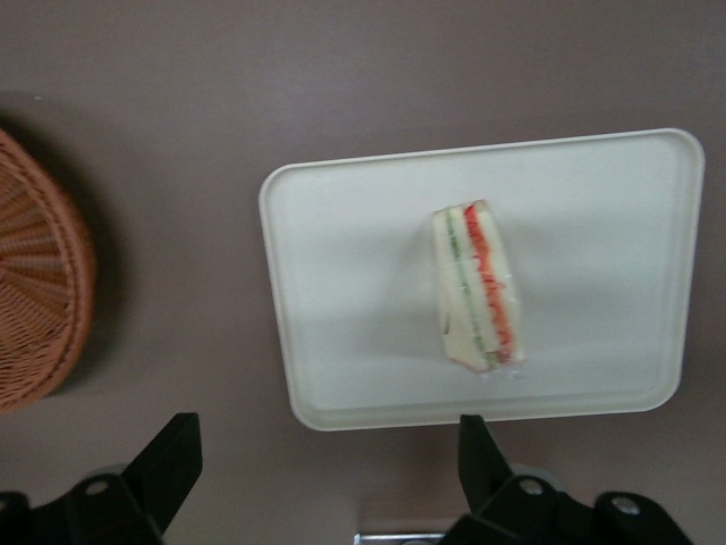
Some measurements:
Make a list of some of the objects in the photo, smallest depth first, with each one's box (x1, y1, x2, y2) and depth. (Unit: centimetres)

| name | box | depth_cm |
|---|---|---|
| wrapped sandwich | [433, 200, 524, 372] | 34.1 |
| white tray | [260, 129, 703, 430] | 39.3 |
| brown wicker basket | [0, 131, 95, 413] | 40.7 |

